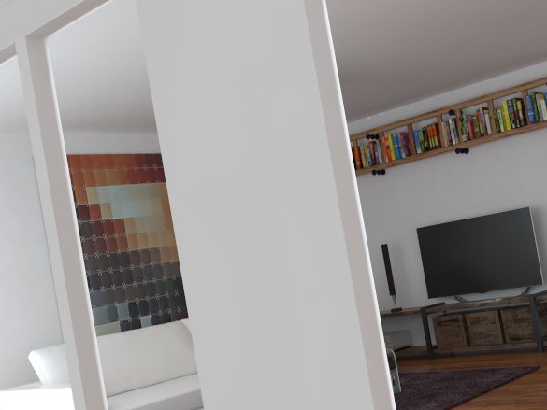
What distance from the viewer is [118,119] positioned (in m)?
6.80

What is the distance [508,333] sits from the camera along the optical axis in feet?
24.0

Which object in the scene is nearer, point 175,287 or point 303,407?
point 303,407

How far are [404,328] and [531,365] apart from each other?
7.02 ft

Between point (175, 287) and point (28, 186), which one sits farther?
point (175, 287)

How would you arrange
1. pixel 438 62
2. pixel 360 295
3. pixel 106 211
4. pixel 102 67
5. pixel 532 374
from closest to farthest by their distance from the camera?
pixel 360 295
pixel 102 67
pixel 532 374
pixel 438 62
pixel 106 211

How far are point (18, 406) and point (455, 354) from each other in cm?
419

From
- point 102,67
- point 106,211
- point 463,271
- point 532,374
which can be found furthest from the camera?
point 463,271

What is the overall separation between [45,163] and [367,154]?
17.0 ft

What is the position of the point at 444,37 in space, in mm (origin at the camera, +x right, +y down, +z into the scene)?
(1208, -1179, 5847)

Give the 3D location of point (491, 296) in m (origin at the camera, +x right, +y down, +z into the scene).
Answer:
(2.06, 0.87, 7.72)

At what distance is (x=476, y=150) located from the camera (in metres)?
7.76

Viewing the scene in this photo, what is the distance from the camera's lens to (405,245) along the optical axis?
330 inches

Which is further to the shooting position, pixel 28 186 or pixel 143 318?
pixel 143 318

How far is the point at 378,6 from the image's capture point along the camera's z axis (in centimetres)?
487

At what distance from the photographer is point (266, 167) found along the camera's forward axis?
2.72 meters

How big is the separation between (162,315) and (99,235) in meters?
0.91

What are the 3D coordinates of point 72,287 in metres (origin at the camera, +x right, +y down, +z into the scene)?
(-0.86, 0.36, 3.61)

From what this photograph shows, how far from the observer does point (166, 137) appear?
121 inches

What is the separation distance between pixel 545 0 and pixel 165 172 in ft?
10.9

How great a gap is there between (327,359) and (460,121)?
5464 mm

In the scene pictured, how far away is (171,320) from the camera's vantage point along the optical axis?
7397 mm

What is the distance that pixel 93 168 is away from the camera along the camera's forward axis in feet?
23.4
